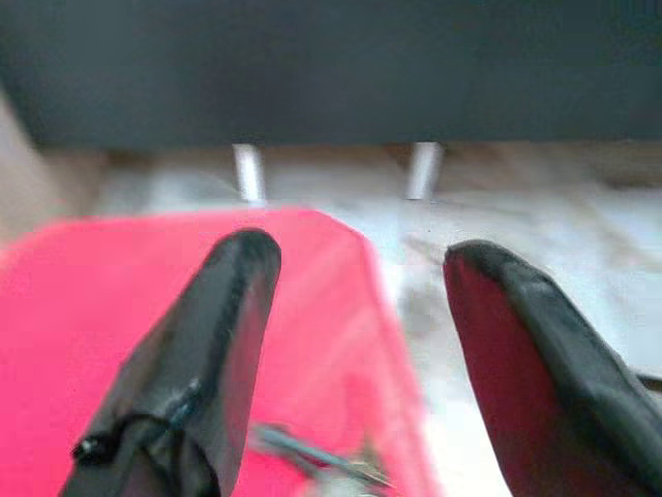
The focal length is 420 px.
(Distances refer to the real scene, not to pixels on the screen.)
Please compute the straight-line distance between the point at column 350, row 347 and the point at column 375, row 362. ~0.017 metres.
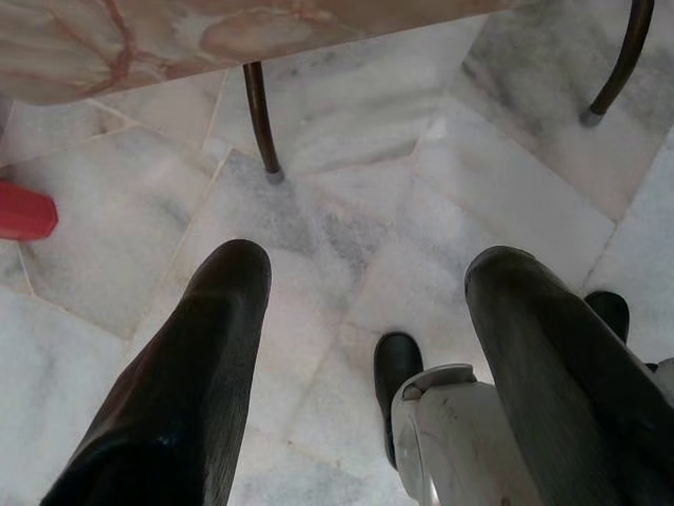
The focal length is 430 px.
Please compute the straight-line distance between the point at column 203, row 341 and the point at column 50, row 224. ~0.725 metres.
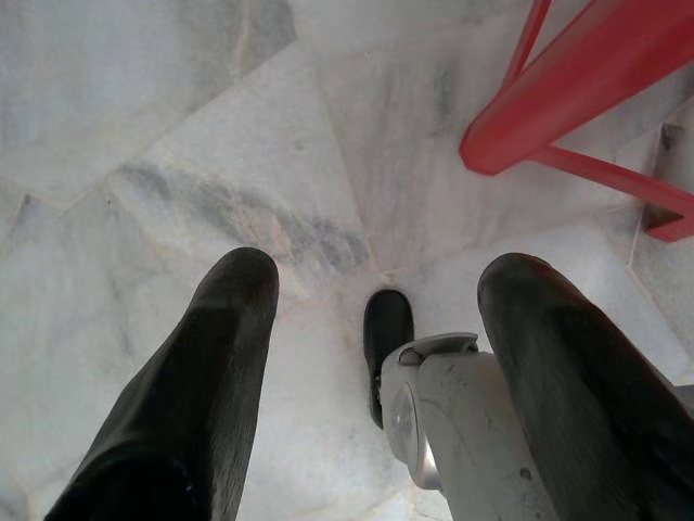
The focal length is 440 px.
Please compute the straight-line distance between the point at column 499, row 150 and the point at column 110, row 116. ~0.570 metres.
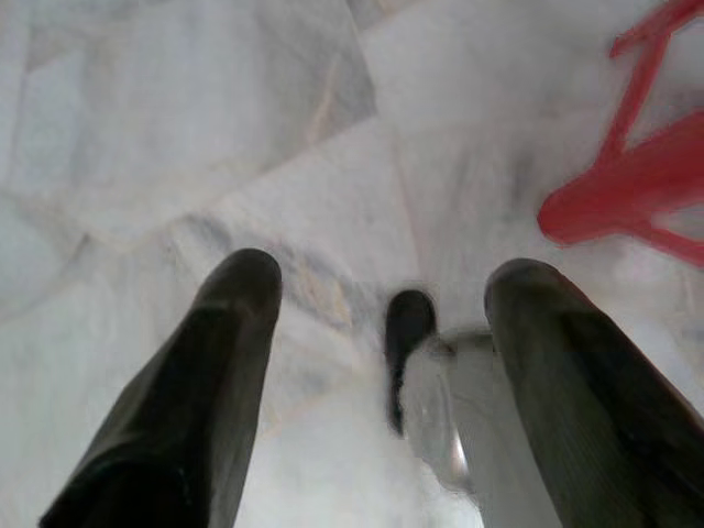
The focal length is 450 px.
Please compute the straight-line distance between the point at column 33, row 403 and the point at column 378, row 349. ~0.514 metres.
